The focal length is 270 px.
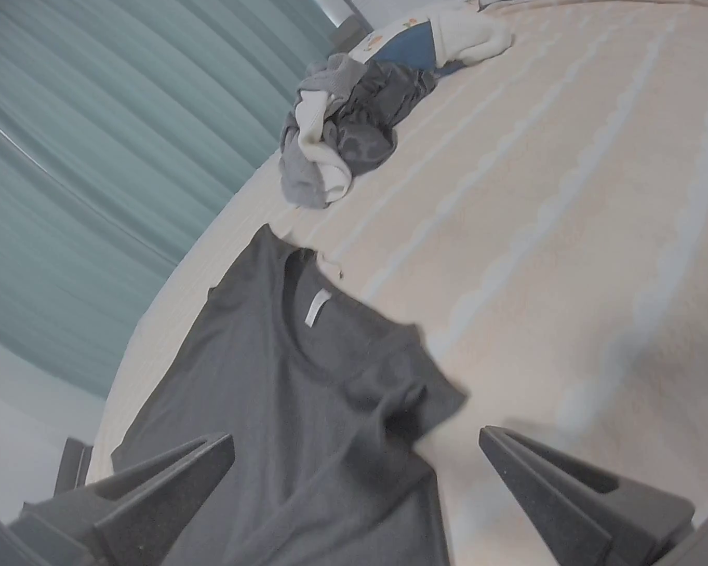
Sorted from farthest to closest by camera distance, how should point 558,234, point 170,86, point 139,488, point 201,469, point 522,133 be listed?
point 170,86 > point 522,133 > point 558,234 > point 201,469 > point 139,488

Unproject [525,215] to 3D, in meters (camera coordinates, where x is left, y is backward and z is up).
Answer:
(-0.109, -0.152, 0.044)

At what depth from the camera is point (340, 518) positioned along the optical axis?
110mm

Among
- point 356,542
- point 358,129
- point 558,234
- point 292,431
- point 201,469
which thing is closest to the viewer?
point 201,469

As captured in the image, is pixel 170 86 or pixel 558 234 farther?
pixel 170 86

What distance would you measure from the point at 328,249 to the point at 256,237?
0.131 m

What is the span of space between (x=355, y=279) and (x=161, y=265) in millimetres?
1756

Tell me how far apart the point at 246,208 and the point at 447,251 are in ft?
2.275

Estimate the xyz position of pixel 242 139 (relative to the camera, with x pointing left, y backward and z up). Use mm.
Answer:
(612, -1341, 805)

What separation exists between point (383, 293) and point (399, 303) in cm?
1.9

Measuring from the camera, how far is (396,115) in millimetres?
377

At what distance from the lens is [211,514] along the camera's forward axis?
0.534 feet

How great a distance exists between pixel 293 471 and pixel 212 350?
0.748 ft

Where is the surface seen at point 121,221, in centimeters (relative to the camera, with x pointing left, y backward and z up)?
(135.8, -125.4, 38.2)

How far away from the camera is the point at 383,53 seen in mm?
381

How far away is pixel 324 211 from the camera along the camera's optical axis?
1.145 ft

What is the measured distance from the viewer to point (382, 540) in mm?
93

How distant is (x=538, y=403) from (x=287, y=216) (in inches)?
16.60

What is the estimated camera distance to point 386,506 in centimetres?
10.2

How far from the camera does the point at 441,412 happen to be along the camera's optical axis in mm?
118

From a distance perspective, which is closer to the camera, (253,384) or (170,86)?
(253,384)

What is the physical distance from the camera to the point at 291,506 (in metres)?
0.129

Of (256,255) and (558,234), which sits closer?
(558,234)
